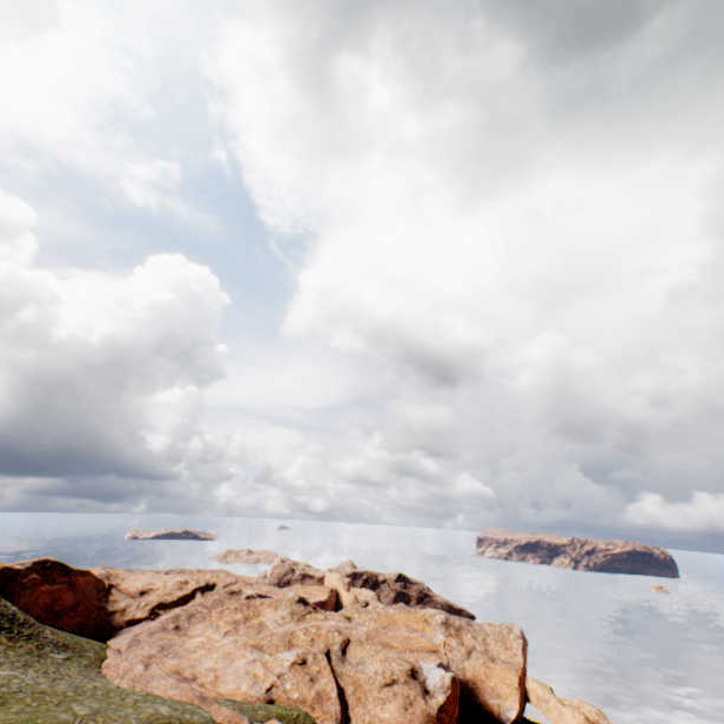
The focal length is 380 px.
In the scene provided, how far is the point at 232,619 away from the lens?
1987 inches

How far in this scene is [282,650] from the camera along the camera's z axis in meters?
39.6

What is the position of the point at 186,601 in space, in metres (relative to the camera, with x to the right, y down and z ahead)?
(-30.03, 41.24, 63.00)

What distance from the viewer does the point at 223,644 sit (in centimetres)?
3977

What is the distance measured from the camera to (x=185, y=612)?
4912 cm

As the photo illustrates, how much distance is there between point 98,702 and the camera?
78.1 ft

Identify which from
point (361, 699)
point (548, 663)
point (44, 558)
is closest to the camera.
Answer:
point (361, 699)

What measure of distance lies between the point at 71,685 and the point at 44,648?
906cm

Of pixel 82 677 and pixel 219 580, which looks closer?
pixel 82 677

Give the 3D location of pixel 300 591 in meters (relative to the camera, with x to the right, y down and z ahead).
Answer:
(-12.83, 47.98, 76.56)

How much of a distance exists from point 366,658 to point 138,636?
82.8ft

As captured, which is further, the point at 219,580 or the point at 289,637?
the point at 219,580

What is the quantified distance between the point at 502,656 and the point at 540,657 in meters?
24.7

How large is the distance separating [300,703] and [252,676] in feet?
17.8

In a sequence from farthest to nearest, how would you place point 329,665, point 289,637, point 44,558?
1. point 44,558
2. point 289,637
3. point 329,665

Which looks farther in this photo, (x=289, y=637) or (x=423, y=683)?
(x=289, y=637)

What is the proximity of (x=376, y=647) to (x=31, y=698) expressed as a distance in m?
30.7

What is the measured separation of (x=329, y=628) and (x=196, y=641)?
14.7 metres

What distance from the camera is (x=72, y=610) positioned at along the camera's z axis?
46.9m

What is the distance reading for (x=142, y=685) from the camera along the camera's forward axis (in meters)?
29.4

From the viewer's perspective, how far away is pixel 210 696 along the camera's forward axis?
2993 centimetres

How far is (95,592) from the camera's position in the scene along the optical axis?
5316cm

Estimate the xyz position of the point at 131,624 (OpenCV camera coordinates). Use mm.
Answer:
(-33201, 38078, 52875)
